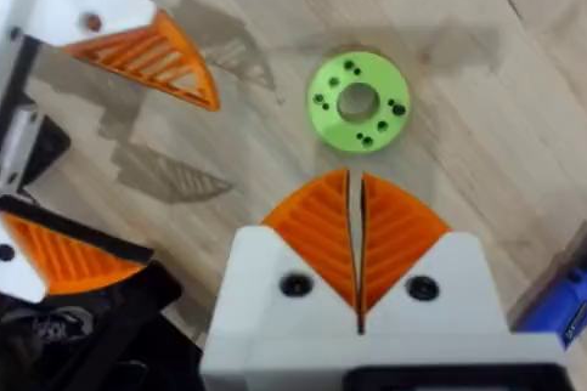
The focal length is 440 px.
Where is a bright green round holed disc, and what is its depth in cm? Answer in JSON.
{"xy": [359, 136], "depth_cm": 39.7}
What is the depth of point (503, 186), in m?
0.426
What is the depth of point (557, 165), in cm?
42.2
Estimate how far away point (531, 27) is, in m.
0.385
